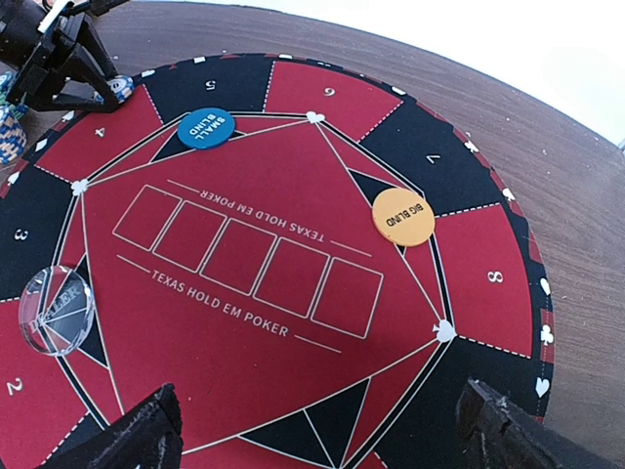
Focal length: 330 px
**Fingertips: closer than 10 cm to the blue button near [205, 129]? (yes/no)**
no

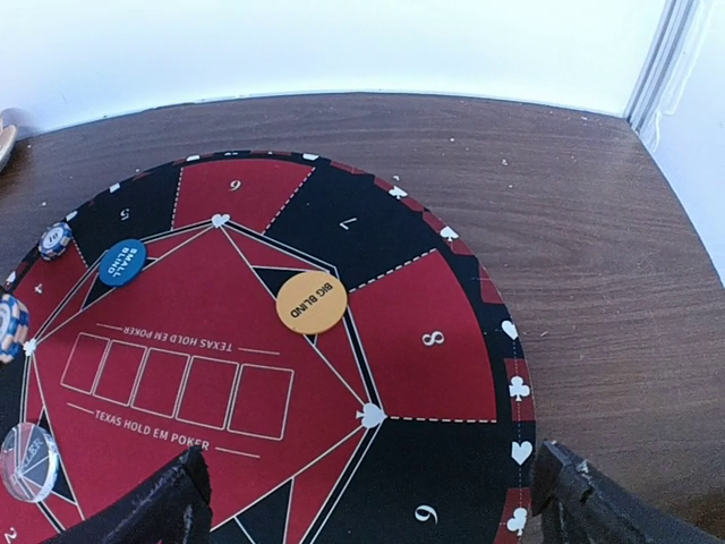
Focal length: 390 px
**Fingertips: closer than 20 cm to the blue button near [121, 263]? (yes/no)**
no

